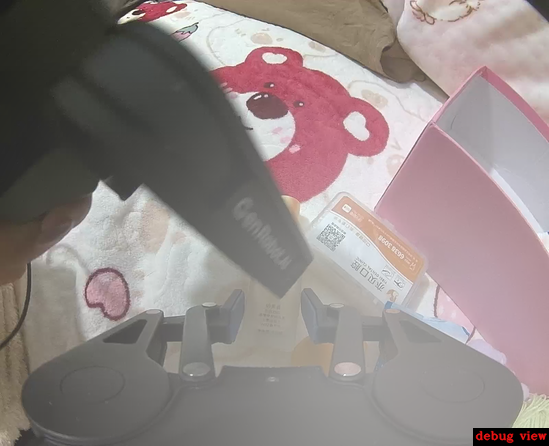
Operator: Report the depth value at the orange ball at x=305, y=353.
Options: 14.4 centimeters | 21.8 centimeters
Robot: 14.4 centimeters
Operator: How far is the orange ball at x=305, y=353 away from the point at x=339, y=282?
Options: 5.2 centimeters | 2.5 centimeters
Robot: 5.2 centimeters
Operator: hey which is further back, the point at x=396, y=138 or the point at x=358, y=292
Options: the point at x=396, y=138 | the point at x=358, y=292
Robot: the point at x=396, y=138
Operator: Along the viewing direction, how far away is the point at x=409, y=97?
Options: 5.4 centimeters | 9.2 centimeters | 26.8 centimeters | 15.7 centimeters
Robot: 26.8 centimeters
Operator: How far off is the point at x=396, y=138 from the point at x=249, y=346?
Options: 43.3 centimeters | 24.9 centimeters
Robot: 24.9 centimeters
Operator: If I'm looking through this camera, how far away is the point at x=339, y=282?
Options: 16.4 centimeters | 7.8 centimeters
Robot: 16.4 centimeters
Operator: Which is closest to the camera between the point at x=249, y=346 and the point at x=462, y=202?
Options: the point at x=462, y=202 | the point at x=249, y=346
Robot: the point at x=462, y=202
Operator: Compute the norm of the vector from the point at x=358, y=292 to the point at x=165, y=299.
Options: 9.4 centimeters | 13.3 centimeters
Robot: 13.3 centimeters
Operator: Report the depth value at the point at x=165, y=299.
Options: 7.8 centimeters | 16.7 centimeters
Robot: 16.7 centimeters
